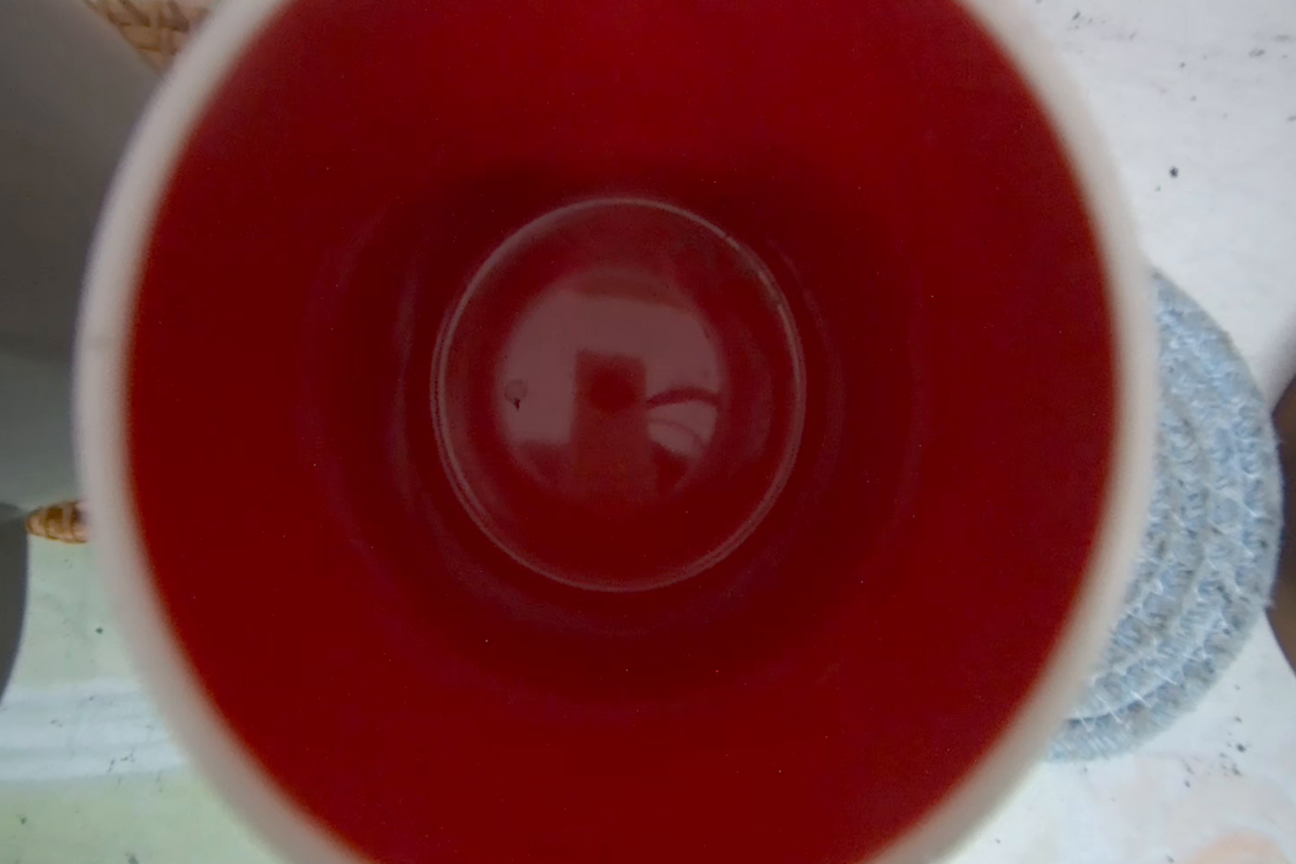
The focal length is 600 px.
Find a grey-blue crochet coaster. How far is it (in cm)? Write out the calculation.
Location: (1202, 582)
Endpoints: (1146, 738), (1232, 344)
Span in pixels = sqrt((1232 - 1146)^2 + (738 - 344)^2) = 403 px
Real span: about 8.8 cm
Depth = focal length * real span / span in pixels = 600 * 8.8 / 403 = 13.1 cm
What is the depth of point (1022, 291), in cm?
5.9
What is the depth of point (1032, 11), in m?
0.147
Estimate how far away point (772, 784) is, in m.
0.057
